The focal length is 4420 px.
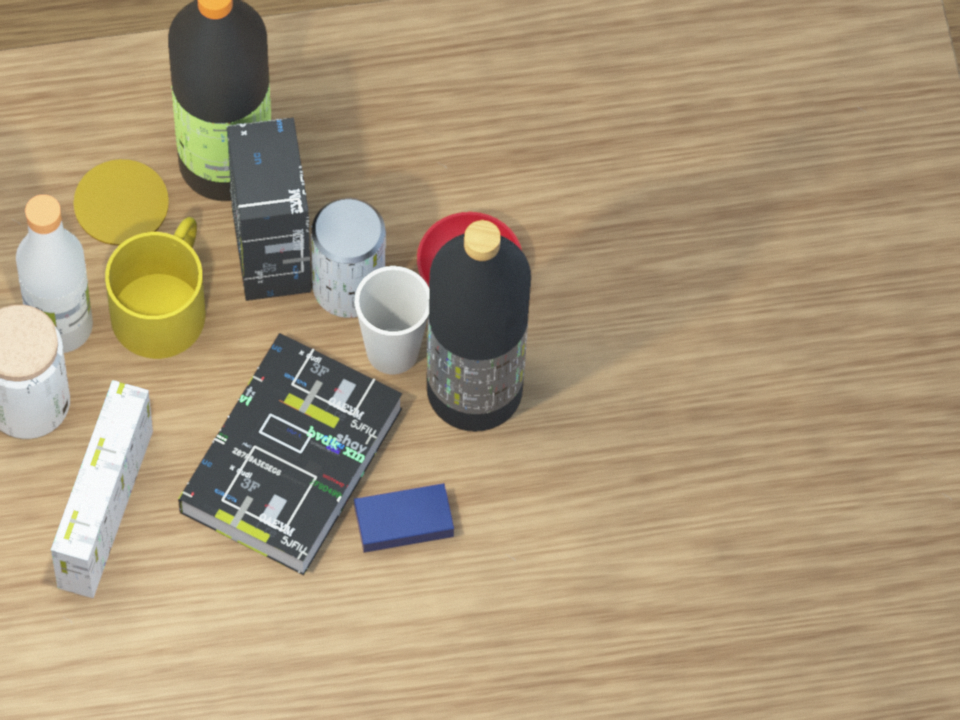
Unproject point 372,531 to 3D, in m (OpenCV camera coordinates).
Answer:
(-0.096, 0.153, 3.932)

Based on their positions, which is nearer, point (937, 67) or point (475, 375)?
point (475, 375)

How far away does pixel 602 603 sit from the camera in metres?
3.931

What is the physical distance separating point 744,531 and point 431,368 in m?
0.318

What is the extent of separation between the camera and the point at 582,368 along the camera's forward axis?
4026 millimetres

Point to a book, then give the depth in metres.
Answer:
(290, 453), 3.947 metres

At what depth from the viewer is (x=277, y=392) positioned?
13.032 ft

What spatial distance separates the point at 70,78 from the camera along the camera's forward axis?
13.579 ft

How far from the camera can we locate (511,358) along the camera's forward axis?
12.729 feet

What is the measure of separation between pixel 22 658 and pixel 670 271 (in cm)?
69.6

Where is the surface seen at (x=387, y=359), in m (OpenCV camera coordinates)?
(-0.083, 0.000, 3.982)

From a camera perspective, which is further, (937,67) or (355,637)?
(937,67)

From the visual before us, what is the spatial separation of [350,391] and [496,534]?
18.4cm

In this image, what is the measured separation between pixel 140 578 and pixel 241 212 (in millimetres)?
339

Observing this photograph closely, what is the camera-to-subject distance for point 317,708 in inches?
152.90

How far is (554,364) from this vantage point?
402.7 centimetres

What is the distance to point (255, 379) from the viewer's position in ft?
13.047
